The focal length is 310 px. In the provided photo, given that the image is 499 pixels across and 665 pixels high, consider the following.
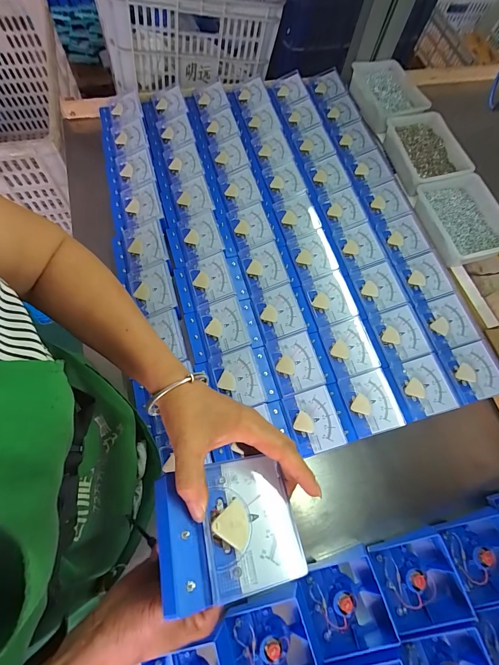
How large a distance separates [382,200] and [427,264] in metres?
0.162

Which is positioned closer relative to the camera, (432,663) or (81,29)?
(432,663)

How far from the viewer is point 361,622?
0.391 m

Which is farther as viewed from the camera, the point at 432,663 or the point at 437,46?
the point at 437,46

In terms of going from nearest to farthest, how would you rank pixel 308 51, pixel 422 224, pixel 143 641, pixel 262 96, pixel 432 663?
pixel 143 641
pixel 432 663
pixel 422 224
pixel 262 96
pixel 308 51

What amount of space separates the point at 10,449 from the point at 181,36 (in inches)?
36.30

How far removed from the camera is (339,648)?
0.370 metres

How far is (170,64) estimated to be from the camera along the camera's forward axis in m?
0.770

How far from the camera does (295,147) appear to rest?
675 millimetres

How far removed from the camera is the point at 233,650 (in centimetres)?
36.4

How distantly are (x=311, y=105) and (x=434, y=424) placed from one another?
0.702 m

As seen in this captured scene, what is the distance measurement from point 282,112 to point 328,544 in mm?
842

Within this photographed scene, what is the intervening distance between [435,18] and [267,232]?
1451 mm

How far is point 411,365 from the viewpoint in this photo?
0.498 m

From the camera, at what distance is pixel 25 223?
26.8 cm

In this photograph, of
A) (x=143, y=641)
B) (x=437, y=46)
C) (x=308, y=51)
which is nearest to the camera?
(x=143, y=641)

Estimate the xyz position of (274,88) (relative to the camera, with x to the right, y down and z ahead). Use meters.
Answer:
(0.059, -0.567, 0.728)

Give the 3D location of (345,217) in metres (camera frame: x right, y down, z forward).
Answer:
(0.183, -0.220, 0.599)

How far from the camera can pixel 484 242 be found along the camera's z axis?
0.564 m

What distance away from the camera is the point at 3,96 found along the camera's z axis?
988 millimetres

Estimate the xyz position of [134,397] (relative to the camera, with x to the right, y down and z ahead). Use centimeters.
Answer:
(-17.1, 9.7, 46.9)

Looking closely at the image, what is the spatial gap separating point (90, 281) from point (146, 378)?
108 millimetres

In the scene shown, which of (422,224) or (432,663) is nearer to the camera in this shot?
(432,663)
